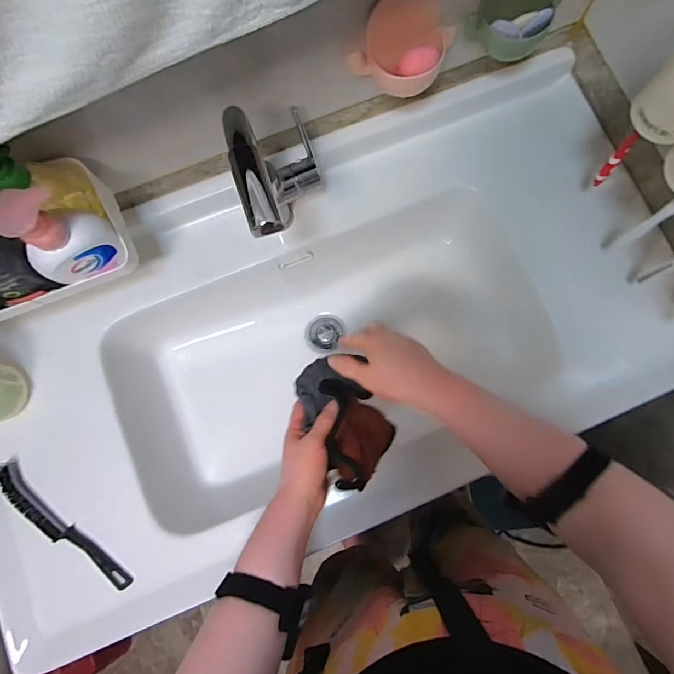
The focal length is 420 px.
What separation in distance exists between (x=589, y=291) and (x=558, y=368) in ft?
0.410

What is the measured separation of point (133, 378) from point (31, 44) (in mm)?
458

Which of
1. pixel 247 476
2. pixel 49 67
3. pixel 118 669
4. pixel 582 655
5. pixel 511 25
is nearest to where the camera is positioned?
pixel 49 67

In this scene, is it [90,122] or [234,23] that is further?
[90,122]

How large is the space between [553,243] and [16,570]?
873 mm

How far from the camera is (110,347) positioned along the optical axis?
24.54 inches

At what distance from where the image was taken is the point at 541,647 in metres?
0.378

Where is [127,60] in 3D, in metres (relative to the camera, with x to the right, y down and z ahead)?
(-0.134, -0.180, 0.294)

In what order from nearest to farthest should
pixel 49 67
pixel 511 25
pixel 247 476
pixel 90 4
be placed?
pixel 90 4
pixel 49 67
pixel 511 25
pixel 247 476

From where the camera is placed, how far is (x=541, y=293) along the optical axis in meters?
0.612

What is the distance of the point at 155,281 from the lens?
2.170 ft

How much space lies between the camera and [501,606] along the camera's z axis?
425 millimetres

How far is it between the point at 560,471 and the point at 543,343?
13.10 inches

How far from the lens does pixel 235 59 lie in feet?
1.584

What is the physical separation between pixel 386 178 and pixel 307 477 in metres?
0.465

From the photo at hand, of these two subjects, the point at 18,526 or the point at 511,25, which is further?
the point at 18,526

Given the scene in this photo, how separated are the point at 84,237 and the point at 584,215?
0.659m

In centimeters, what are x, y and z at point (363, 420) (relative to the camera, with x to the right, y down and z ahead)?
(3.5, 10.0, 48.5)

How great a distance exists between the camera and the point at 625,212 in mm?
588

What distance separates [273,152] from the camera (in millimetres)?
612

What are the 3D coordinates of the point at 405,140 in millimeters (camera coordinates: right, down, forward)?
(109, -295, 638)

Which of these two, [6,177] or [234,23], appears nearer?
[234,23]

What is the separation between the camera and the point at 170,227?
654 mm
